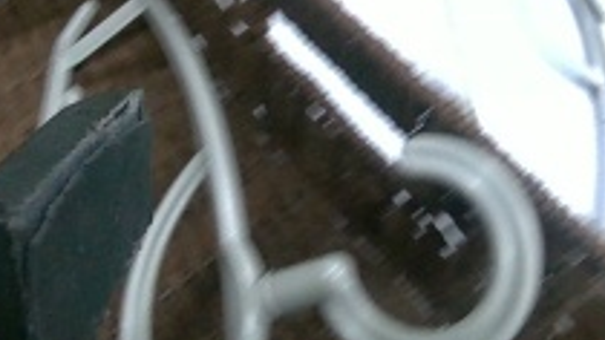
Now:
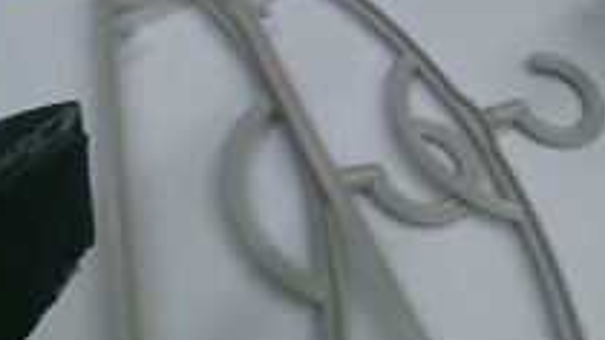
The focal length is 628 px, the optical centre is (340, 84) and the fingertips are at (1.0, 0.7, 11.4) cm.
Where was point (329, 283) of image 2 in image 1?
[604, 74]
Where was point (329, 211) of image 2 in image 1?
[602, 26]
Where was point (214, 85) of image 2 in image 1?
out of view
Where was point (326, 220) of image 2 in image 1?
[600, 31]
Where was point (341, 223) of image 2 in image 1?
out of view
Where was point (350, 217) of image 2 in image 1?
out of view
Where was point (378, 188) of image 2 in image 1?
out of view
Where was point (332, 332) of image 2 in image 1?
out of view
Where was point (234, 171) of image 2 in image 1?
out of view
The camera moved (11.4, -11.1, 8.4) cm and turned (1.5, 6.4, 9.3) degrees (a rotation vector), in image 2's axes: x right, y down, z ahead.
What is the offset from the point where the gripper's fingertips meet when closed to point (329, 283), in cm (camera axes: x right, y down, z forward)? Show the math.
Match in image 1: (604, 74)
Lens distortion: small
Corrected for the turn = (604, 74) rotated by (-1.5, -6.4, -9.3) degrees = (521, 55)
Disparity in y = 55 - 283 = -228 px
Pixels from centre = 55 - 84 = -29 px
Depth = (focal length * move down - pixels from centre * move ahead) / disparity = (628 * (-11.1) - (-29) * 8.4) / (-228) = (-6970.8 - (-243.6)) / (-228) = -6727.2 / (-228) = 29.5 cm
Right of the camera = (x - centre x) * depth / focal length = (329 - 340) * 29.5 / 628 = -0.5 cm
Down from the camera = (y - centre y) * depth / focal length = (283 - 84) * 29.5 / 628 = 9.3 cm
Offset = (right, down, depth) - fingertips = (-0.5, 9.3, 29.5) - (1.0, 0.7, 11.4) = (-1.5, 8.6, 18.1) cm
Would closing now pinch that exact spot? no
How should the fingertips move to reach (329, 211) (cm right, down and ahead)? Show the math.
Match in image 1: (602, 26)
Lens distortion: small
Corrected for the turn = (602, 26) rotated by (-1.5, -6.4, -9.3) degrees = (512, 10)
Disparity in y = 10 - 211 = -201 px
Pixels from centre = 10 - 84 = -74 px
Depth = (focal length * move down - pixels from centre * move ahead) / disparity = (628 * (-11.1) - (-74) * 8.4) / (-201) = (-6970.8 - (-621.6)) / (-201) = -6349.2 / (-201) = 31.6 cm
Right of the camera = (x - centre x) * depth / focal length = (329 - 340) * 31.6 / 628 = -0.6 cm
Down from the camera = (y - centre y) * depth / focal length = (211 - 84) * 31.6 / 628 = 6.4 cm
Offset = (right, down, depth) - fingertips = (-0.6, 6.4, 31.6) - (1.0, 0.7, 11.4) = (-1.6, 5.7, 20.2) cm
Would closing now pinch that exact spot? no
